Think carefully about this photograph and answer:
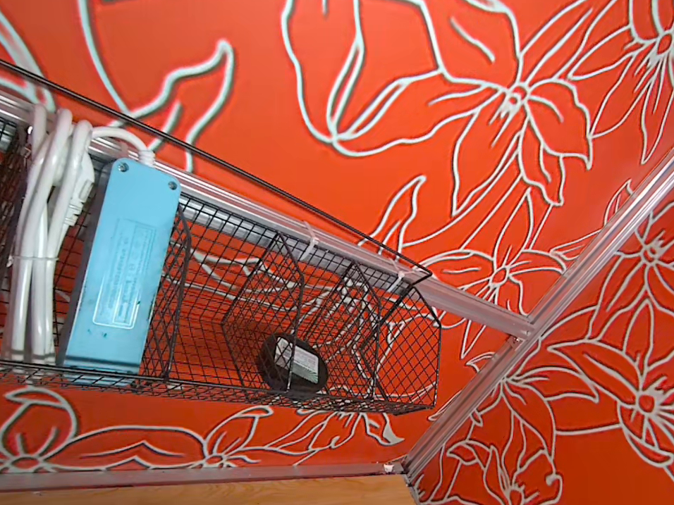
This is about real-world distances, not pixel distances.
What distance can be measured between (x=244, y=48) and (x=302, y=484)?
636 millimetres

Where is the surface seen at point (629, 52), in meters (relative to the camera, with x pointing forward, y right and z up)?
(0.598, 0.391, 0.250)

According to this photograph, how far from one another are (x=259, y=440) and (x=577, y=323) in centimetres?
60.2

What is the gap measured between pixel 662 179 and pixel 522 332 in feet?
1.174

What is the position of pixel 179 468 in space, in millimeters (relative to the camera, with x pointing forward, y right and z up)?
(718, -224, -298)

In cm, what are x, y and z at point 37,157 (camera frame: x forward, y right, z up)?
(34.5, -18.5, 5.4)

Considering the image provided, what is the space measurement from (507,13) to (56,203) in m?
0.448

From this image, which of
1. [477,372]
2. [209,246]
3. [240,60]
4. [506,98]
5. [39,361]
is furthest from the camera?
[477,372]

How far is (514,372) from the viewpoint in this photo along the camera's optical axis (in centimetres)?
90.3

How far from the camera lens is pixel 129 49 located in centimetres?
41.5

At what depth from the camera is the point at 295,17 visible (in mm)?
441

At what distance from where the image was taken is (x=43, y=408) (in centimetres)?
57.8

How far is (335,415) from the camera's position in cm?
81.3

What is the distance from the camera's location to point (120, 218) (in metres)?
0.393

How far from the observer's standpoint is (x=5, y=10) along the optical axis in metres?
0.378

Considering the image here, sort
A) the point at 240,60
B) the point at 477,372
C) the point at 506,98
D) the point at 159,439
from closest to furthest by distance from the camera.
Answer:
the point at 240,60
the point at 506,98
the point at 159,439
the point at 477,372

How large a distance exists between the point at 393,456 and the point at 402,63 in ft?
2.507

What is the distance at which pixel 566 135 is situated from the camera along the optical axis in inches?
25.32

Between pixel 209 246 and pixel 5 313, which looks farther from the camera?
pixel 209 246

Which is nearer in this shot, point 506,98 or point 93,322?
point 93,322

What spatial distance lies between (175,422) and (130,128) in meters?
0.388

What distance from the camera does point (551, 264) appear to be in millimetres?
817

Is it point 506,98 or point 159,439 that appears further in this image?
point 159,439
